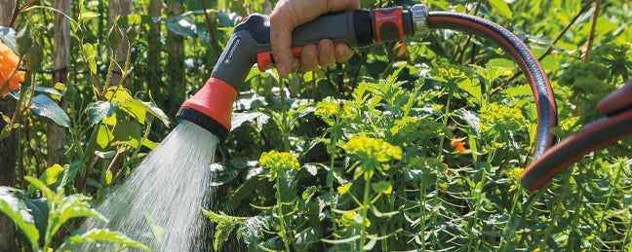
Prompt: At what distance from the camera does the grey plastic housing seen at [259, 42] appear, in mm?
Response: 935

Prompt: How broad is the nozzle spray head seen at [211, 107], in mm?
Response: 49

Prompt: Measure the straight-line distance from the grey plastic housing seen at [259, 42] to the nozzle spray head seen at [211, 107]. Use mm.
Response: 122

Prompt: how wide the grey plastic housing seen at [259, 42] is, in mm?
Response: 35

